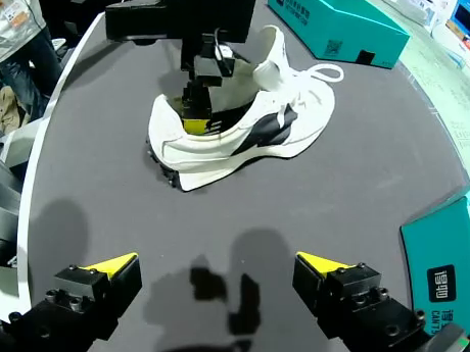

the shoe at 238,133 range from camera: 23.0cm
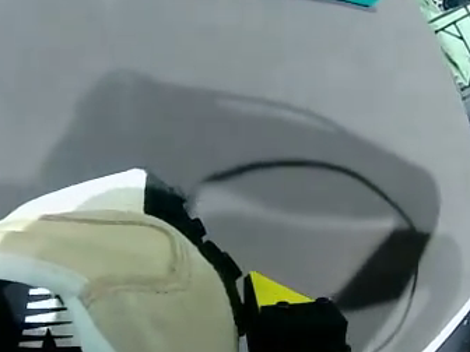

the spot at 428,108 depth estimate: 44.8cm
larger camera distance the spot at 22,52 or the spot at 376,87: The spot at 376,87
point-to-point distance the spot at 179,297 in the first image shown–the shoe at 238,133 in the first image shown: 20.3cm
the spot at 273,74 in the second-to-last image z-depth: 19.7cm
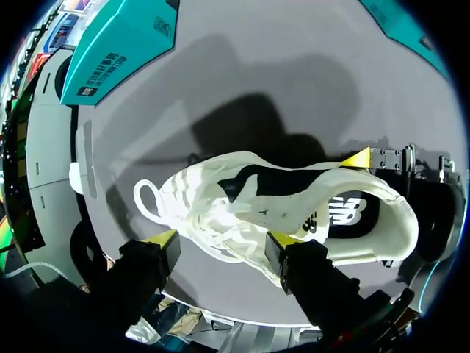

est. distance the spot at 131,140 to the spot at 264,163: 26.4cm
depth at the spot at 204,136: 21.0cm
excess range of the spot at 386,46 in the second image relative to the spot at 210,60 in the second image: 12.6cm
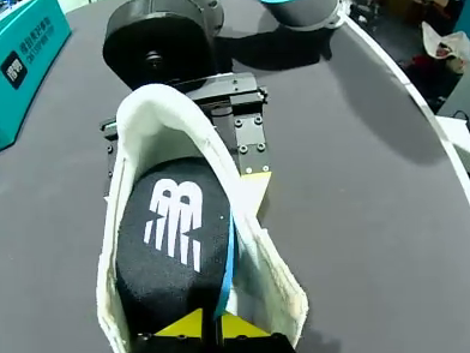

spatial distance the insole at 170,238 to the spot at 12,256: 22.7cm
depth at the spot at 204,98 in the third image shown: 19.9cm
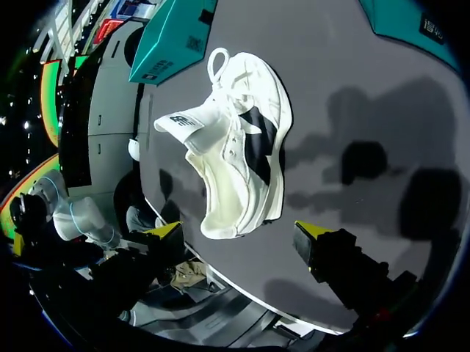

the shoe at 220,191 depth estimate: 22.3cm
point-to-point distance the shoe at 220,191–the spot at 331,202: 16.3cm
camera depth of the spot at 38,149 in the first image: 30.2cm
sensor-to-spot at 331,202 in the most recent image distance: 19.2cm
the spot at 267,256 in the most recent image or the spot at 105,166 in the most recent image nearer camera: The spot at 267,256 in the most recent image
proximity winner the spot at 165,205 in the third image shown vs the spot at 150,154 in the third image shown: The spot at 165,205 in the third image shown
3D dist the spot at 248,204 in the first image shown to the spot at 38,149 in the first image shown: 42.5cm
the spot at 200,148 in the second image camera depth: 28.4cm
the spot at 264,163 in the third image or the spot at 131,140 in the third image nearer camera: The spot at 264,163 in the third image
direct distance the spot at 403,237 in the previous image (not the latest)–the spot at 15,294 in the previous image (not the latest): 40.0cm
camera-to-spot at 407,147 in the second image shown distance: 40.1cm
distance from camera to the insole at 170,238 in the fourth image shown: 11.7cm
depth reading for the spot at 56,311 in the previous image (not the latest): 16.3cm
